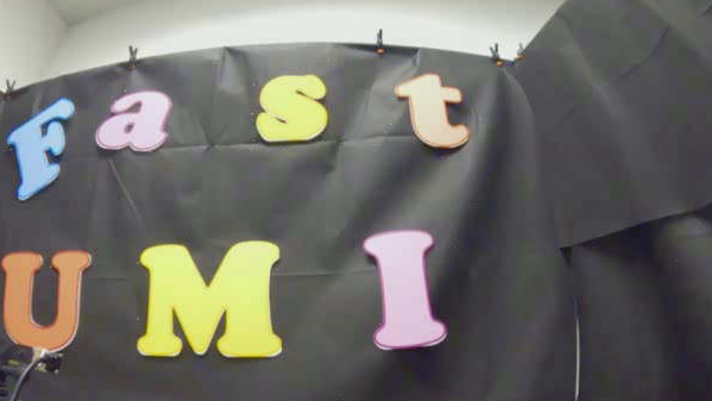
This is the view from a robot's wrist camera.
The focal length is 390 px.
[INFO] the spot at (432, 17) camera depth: 130 cm
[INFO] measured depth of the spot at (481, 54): 121 cm
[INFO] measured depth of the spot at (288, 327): 80 cm
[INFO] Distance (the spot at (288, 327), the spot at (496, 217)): 60 cm
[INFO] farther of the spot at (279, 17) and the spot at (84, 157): the spot at (279, 17)
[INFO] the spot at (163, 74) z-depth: 104 cm
